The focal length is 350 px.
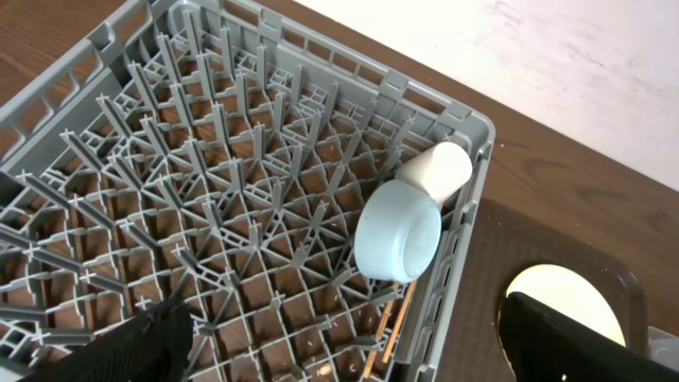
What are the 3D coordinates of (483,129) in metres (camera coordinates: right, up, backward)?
(0.190, 0.083, -0.462)

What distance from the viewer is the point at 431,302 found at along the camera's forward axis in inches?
15.21

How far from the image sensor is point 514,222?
519mm

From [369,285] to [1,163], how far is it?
416 mm

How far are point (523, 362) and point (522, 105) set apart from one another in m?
0.627

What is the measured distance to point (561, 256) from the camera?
0.515m

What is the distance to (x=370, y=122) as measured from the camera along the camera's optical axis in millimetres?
535

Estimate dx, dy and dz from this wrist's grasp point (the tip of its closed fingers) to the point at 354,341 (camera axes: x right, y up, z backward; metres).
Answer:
(0.016, -0.142, -0.309)

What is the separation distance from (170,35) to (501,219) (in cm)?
56.8

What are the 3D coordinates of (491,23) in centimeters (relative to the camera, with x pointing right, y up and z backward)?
(22.6, 25.3, -51.5)

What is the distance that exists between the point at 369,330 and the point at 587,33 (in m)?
0.499

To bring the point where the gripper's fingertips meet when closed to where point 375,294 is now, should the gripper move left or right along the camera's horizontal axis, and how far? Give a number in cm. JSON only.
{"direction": "right", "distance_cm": 4.2}

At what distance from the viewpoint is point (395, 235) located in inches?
13.65

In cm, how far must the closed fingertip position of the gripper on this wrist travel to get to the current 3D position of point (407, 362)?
32.0

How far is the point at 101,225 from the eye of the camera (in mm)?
397

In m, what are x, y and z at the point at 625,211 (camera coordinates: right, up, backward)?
(0.484, -0.034, -0.582)

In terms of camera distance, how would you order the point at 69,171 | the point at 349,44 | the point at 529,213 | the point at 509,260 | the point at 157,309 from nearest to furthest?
the point at 157,309 < the point at 69,171 < the point at 509,260 < the point at 529,213 < the point at 349,44

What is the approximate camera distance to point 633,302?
50.2cm

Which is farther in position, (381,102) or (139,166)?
(381,102)

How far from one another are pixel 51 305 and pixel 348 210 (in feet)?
1.145

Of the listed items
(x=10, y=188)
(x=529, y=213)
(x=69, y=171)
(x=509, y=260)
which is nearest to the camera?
(x=10, y=188)

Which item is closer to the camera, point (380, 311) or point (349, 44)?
point (380, 311)

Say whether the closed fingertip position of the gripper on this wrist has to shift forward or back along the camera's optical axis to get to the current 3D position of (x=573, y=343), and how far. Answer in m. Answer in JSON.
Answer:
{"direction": "back", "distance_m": 0.029}

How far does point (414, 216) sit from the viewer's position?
1.161ft

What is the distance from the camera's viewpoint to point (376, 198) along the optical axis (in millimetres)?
366

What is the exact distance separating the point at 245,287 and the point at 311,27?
17.87 inches

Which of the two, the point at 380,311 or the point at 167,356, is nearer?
the point at 167,356
